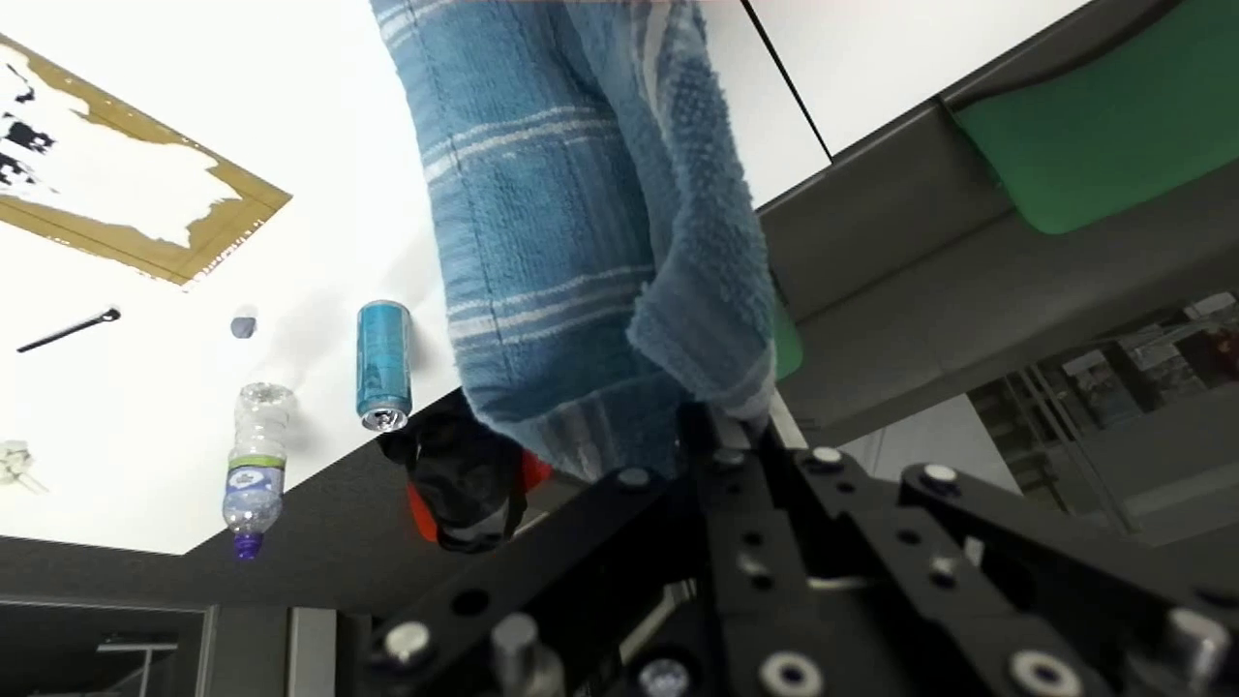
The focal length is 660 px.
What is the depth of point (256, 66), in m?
0.585
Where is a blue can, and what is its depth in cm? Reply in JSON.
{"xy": [384, 322], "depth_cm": 85.3}
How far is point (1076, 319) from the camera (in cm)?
151.9
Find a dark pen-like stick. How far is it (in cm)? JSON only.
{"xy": [109, 316], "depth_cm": 79.6}
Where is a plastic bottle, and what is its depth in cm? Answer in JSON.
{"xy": [264, 400], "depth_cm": 97.7}
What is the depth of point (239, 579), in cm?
368.7
